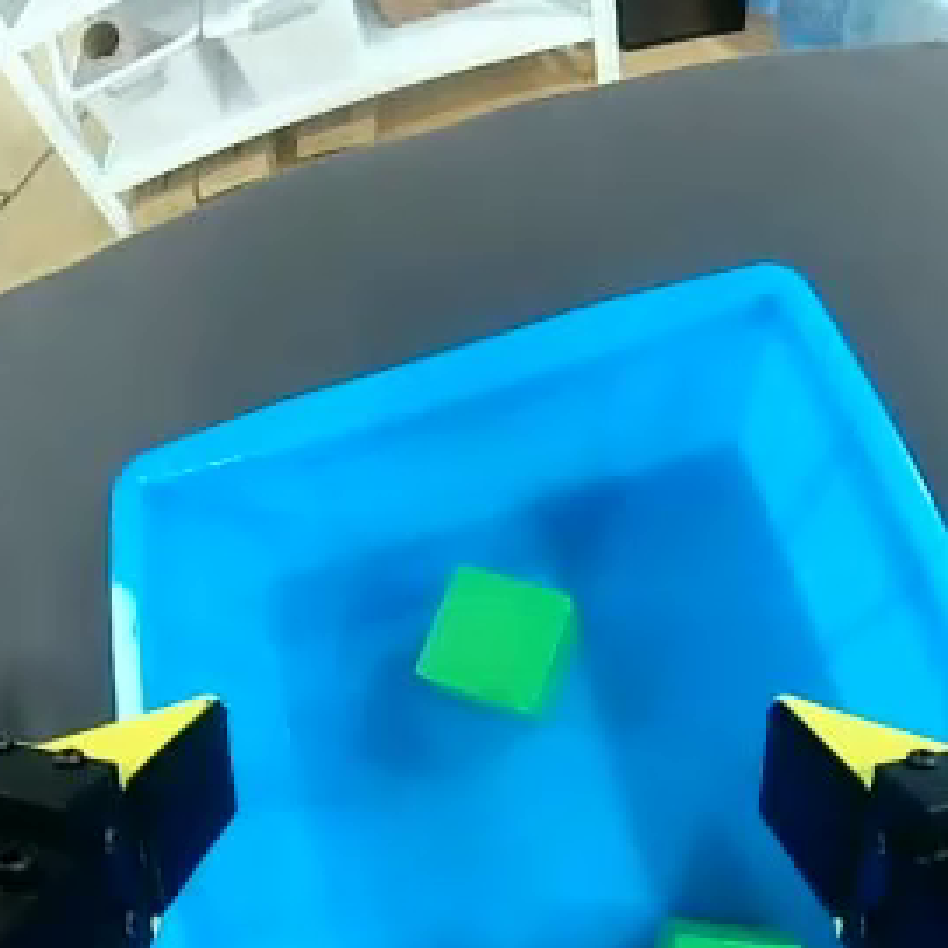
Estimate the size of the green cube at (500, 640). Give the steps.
Physical size: about 3.1 cm
Opposite edges: (436, 619), (562, 661)
Size in the image = sqrt((562 - 436)^2 + (661 - 619)^2) = 133 px
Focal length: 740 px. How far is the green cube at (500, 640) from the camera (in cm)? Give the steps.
Distance from the camera = focal length * physical size / size in the image = 740 * 3.1 / 133 = 17.2 cm
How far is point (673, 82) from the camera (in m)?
0.30
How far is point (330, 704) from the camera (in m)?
0.19
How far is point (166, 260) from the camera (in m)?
0.30
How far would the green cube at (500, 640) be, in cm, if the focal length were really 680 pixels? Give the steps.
Distance from the camera = focal length * physical size / size in the image = 680 * 3.1 / 133 = 15.8 cm
